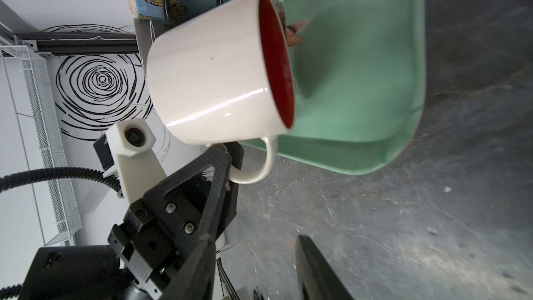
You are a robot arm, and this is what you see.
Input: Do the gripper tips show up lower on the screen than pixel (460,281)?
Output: no
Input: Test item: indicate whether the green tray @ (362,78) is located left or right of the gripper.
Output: right
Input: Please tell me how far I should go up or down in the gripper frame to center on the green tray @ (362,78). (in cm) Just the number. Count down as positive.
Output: -6.2
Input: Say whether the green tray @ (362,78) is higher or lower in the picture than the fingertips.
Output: higher
